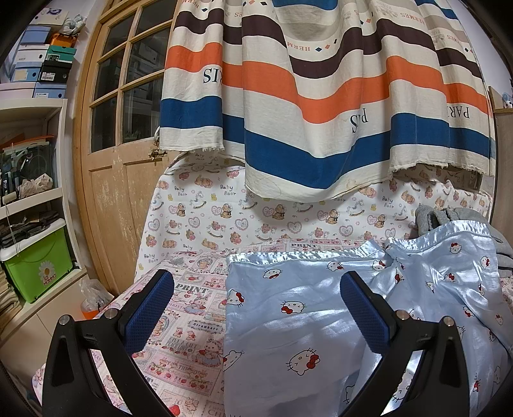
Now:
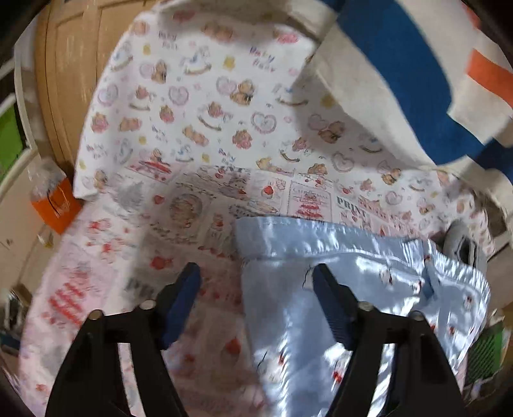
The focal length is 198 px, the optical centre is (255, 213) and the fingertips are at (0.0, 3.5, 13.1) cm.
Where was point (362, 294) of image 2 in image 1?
[310, 278]
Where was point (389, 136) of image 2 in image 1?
[286, 194]
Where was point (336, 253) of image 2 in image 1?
[283, 261]
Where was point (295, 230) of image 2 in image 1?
[257, 256]
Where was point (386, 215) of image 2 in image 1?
[338, 241]
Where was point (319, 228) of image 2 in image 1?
[272, 254]
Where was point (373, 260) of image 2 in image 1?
[318, 261]
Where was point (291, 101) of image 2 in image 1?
[249, 206]
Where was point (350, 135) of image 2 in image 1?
[288, 208]
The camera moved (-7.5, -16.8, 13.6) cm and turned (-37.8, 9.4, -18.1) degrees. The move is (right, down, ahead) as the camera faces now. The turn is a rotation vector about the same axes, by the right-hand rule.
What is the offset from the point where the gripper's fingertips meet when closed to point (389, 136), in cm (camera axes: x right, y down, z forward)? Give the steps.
In image 1: (286, 194)
Lens distortion: too large to triangulate
Depth ≈ 13.9 cm
Right of the camera ≈ 12.2 cm
Down from the camera ≈ -7.1 cm
From the fingertips = (right, down, depth) - fingertips = (12.2, -7.1, 13.9) - (0.0, 3.5, 13.1) = (12.2, -10.6, 0.8) cm
If I closed now, would that point be between the fingertips? no
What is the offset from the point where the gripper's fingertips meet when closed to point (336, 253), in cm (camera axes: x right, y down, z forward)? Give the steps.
In image 1: (283, 261)
Lens distortion: small
Without the rotation = (283, 261) rotated by (37.8, -9.4, 18.1) degrees = (255, 128)
Disparity in y = 128 - 253 = -125 px
Pixels from centre = 128 - 213 = -85 px
Depth = (focal length × move down - pixels from centre × move ahead) / disparity = (198 × (-16.8) - (-85) × 13.6) / (-125) = (-3326.4 - (-1156)) / (-125) = -2170.4 / (-125) = 17.4 cm
Right of the camera ≈ 7.6 cm
Down from the camera ≈ 3.8 cm
From the fingertips = (right, down, depth) - fingertips = (7.6, 3.8, 17.4) - (0.0, 3.5, 13.1) = (7.6, 0.3, 4.3) cm
If I closed now, would that point be between the fingertips? no
